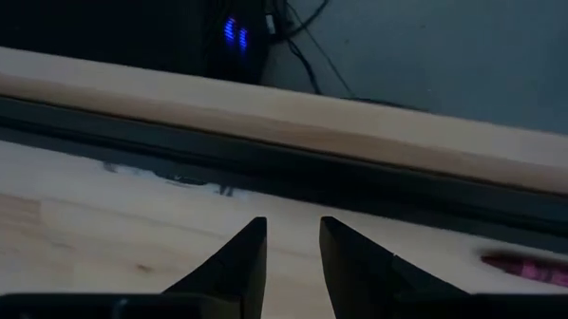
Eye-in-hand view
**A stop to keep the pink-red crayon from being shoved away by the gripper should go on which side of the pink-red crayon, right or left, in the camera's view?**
Right.

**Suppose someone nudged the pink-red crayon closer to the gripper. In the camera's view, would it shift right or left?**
Left.

